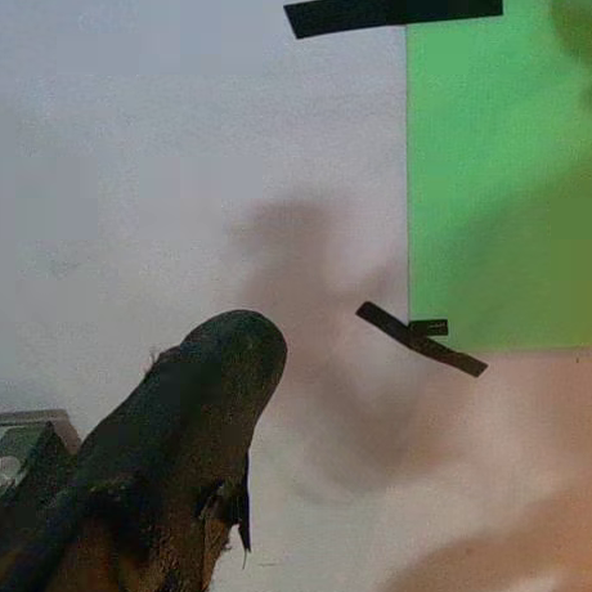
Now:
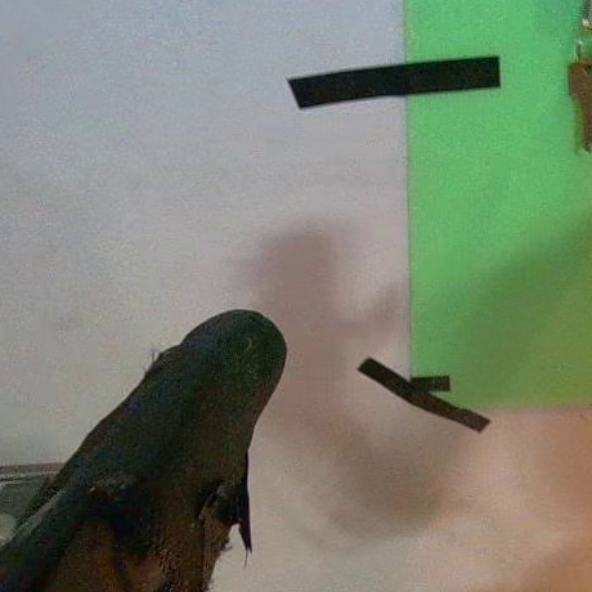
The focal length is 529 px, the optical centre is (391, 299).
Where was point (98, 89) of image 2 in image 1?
[87, 16]
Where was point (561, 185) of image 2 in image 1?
[560, 120]
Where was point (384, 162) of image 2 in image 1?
[382, 96]
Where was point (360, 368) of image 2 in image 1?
[358, 312]
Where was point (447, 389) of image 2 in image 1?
[445, 333]
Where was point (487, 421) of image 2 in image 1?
[484, 366]
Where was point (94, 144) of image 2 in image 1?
[85, 77]
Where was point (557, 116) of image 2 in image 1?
[557, 46]
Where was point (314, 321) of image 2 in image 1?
[312, 263]
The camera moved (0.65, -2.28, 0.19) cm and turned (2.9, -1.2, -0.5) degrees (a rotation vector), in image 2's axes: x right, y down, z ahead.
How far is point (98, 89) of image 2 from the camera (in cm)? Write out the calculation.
Match in image 1: (87, 16)
Lens distortion: small
With the camera's turn undone = (87, 16) rotated by (-2.9, 1.2, 0.5) degrees = (111, 50)
Disparity in y = 50 − 89 = -39 px
Pixels from centre = 50 − 299 = -249 px
Depth = (focal length × move down − pixels from centre × move ahead) / disparity = (529 × (-2.28) − (-249) × 0.19) / (-39) = (-1206.12 − (-47.31)) / (-39) = -1158.81 / (-39) = 29.7 cm
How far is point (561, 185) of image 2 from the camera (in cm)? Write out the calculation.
Match in image 1: (560, 120)
Lens distortion: small
With the camera's turn undone = (560, 120) rotated by (-2.9, 1.2, 0.5) degrees = (571, 150)
Disparity in y = 150 − 185 = -35 px
Pixels from centre = 150 − 299 = -149 px
Depth = (focal length × move down − pixels from centre × move ahead) / disparity = (529 × (-2.28) − (-149) × 0.19) / (-35) = (-1206.12 − (-28.31)) / (-35) = -1177.81 / (-35) = 33.7 cm
